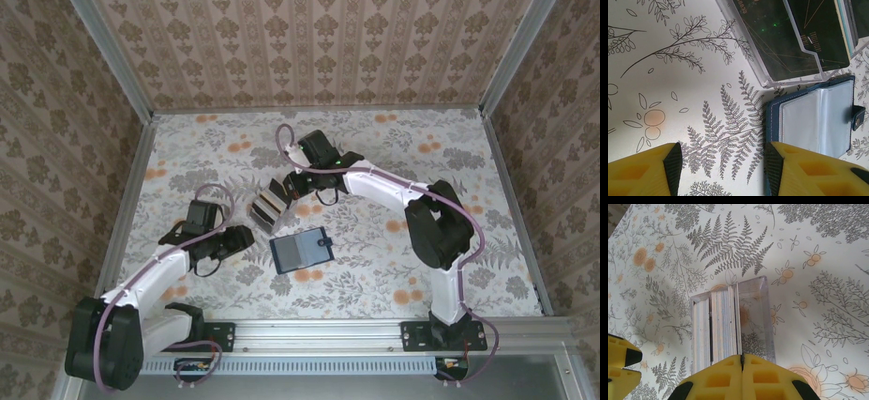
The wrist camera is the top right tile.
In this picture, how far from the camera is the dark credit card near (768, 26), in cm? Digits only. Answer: 12.1
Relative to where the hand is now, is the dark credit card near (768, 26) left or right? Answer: right
